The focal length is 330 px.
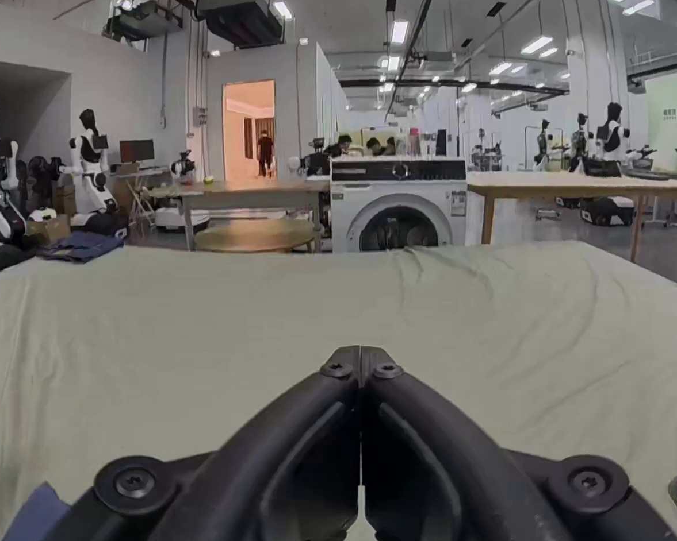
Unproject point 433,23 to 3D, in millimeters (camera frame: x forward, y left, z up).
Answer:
(6767, -2534, 6560)

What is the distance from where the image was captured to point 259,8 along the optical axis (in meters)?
3.977

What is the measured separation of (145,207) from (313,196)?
368.8 cm

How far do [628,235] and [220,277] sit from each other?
4.064 m

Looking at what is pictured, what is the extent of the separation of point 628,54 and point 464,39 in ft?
14.829

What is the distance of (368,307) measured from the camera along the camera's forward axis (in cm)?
65.1

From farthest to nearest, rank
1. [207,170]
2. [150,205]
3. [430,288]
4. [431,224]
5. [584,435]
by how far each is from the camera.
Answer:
[207,170] → [150,205] → [431,224] → [430,288] → [584,435]

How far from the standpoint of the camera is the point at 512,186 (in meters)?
1.224

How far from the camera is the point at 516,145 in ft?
20.744

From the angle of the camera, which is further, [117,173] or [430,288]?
[117,173]

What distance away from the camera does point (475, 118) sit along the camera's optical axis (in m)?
6.647

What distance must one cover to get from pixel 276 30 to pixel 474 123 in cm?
493.1

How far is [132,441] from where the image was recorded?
0.313 m

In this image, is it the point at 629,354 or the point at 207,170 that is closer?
the point at 629,354

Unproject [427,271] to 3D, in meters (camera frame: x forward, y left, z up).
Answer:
(0.797, -0.221, -0.007)

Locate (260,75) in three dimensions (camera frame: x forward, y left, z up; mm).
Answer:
(5548, 1610, 3776)

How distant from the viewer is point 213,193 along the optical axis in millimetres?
1509

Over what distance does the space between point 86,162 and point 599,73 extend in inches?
328.20

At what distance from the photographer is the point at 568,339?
1.493 ft

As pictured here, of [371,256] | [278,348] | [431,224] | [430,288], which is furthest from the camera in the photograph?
[431,224]

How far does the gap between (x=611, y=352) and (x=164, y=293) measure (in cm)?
90.3

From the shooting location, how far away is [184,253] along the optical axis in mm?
1045

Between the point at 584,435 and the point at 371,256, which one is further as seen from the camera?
the point at 371,256
